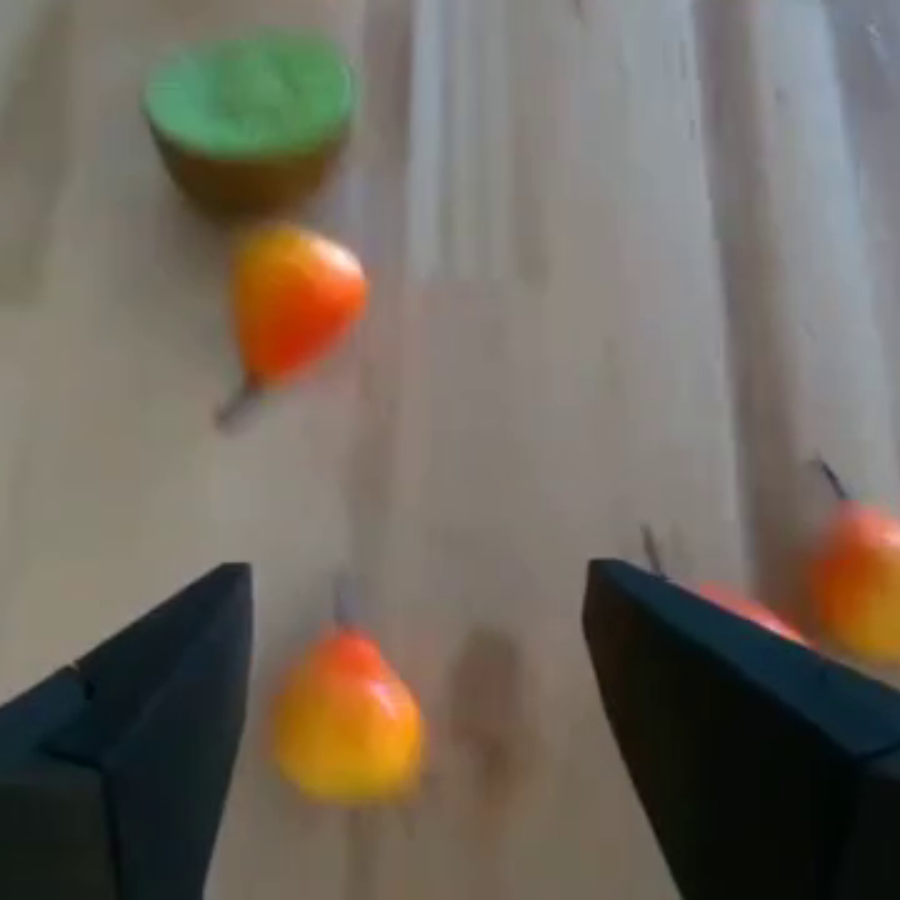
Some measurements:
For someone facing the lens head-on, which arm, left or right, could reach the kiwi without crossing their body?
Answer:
right
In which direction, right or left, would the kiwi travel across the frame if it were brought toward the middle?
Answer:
right
